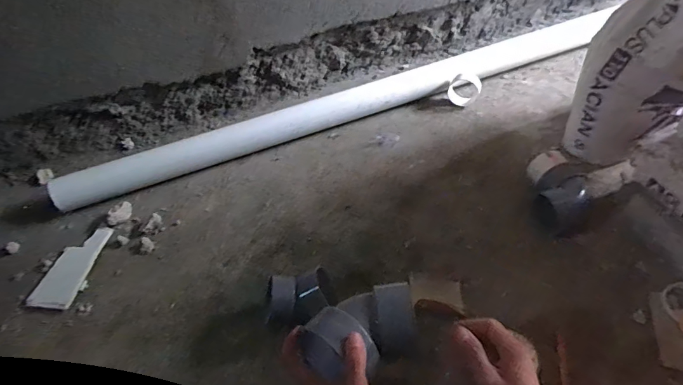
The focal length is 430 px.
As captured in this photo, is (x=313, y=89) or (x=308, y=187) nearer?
(x=308, y=187)

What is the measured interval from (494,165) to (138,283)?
3.040 feet

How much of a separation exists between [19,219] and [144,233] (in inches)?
15.17

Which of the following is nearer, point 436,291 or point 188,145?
point 436,291

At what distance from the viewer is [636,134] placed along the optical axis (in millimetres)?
1083

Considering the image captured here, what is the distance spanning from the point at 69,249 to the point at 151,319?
32.6cm

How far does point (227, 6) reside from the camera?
4.022 feet

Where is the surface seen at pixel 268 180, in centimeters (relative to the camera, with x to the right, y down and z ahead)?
(-20.4, -3.3, 120.2)

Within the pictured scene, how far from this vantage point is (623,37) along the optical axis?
955mm

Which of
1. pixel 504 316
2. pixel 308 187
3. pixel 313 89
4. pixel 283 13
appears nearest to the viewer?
pixel 504 316

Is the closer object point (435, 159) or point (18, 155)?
point (435, 159)

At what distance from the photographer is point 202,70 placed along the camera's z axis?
131.8cm

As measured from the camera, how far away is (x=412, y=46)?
1.550 m

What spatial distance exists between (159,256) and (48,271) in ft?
0.898

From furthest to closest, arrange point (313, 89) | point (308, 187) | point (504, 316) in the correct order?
point (313, 89) → point (308, 187) → point (504, 316)

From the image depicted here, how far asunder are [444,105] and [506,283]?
25.28 inches

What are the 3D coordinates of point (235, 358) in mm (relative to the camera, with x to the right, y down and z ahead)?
(-210, 329, 857)

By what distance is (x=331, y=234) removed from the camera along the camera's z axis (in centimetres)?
104.8

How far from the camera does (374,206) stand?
3.601 feet

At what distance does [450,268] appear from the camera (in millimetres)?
940

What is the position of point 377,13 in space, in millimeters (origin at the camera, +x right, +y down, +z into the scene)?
(118, -581, 1400)

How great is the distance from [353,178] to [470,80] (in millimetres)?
519

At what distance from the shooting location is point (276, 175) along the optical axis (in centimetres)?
122.0
